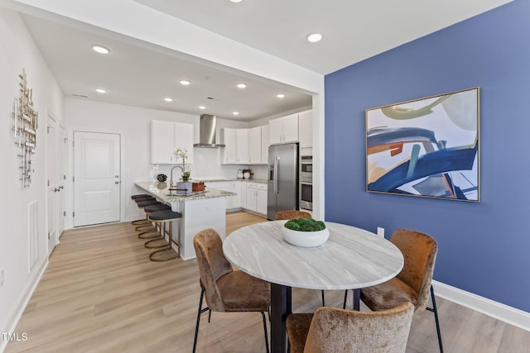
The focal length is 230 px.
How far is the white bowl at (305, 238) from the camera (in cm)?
148.6
